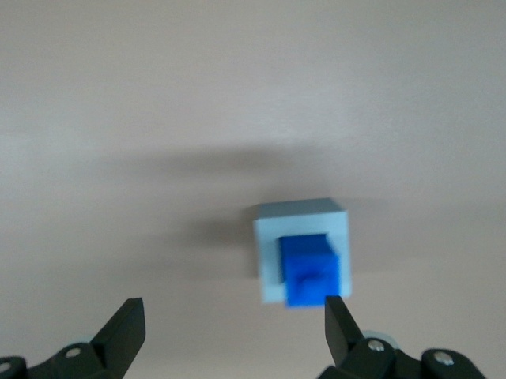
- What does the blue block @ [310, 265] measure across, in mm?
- roughly 47 mm
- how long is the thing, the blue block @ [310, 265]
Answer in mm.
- Looks like 67 mm.
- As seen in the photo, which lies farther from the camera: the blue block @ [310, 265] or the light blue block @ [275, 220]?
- the light blue block
